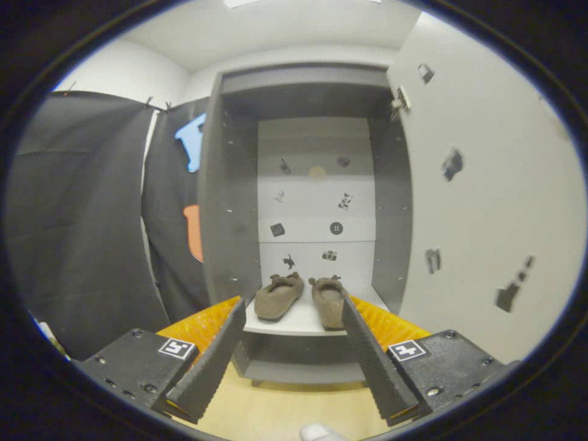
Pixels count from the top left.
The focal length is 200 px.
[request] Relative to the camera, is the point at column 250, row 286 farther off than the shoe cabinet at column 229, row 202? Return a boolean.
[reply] true
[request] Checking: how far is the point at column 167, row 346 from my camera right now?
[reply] around 6.2 cm
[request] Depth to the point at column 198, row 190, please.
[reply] around 31.3 cm
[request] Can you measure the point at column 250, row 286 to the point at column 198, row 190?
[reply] around 31.6 cm
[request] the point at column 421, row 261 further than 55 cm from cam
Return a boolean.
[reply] false
